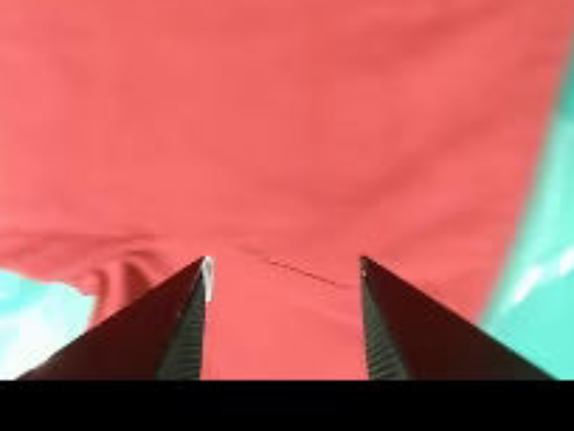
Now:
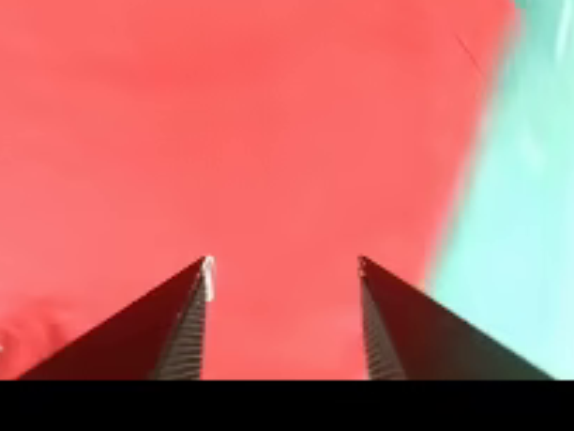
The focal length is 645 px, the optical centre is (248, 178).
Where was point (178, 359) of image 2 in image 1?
on the gripper
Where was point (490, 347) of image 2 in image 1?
on the gripper
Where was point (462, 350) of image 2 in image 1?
on the gripper
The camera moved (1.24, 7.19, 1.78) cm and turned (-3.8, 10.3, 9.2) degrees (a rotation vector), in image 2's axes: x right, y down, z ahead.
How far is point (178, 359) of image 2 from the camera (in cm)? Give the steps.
Match in image 1: it moves with the camera, so can't triangulate
Depth: about 13.6 cm
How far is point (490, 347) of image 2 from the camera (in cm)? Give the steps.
Match in image 1: it moves with the camera, so can't triangulate
Depth: about 11.2 cm
